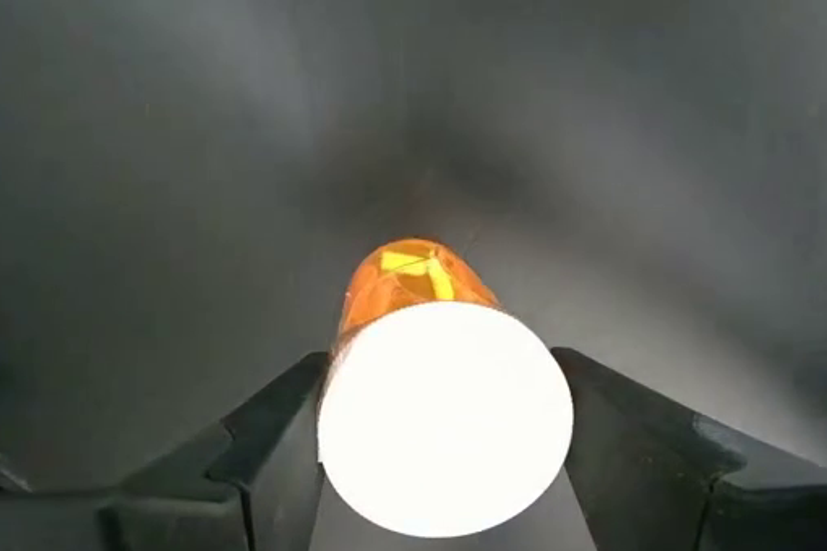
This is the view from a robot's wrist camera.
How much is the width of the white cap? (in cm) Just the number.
4.2
